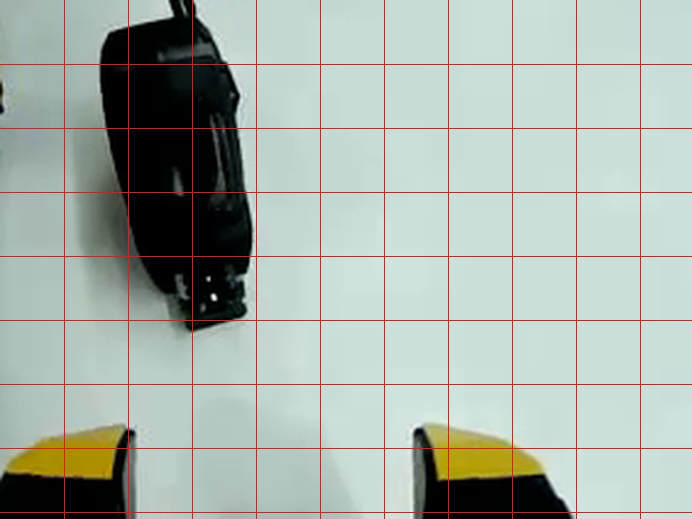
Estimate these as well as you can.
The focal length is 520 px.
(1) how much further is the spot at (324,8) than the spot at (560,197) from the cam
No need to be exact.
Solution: About 8 cm.
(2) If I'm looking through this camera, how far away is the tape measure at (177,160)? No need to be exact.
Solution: About 16 cm.
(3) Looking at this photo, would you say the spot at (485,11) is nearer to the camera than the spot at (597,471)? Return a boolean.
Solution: False
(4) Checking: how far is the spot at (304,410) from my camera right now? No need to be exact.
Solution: About 18 cm.
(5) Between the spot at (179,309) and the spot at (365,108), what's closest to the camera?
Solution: The spot at (179,309).
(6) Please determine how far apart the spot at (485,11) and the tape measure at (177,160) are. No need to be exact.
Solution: About 30 cm.
